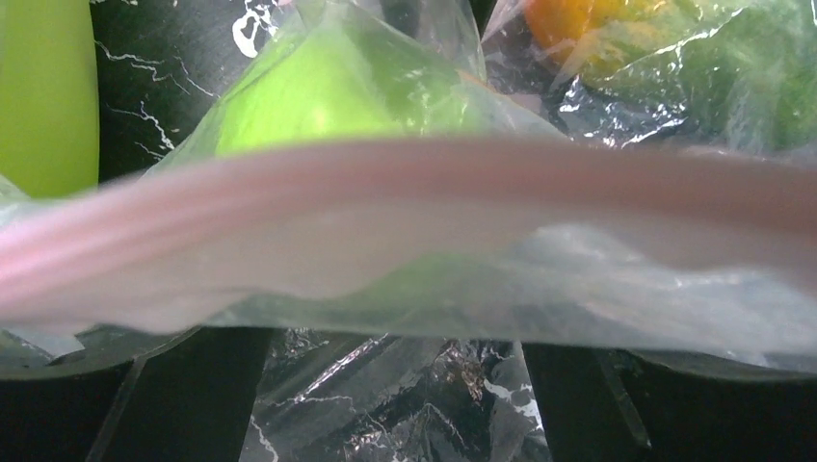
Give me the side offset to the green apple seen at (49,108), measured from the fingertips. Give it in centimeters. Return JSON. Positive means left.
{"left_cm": 11.3}
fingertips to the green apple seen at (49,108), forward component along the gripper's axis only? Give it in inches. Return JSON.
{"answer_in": 1.4}
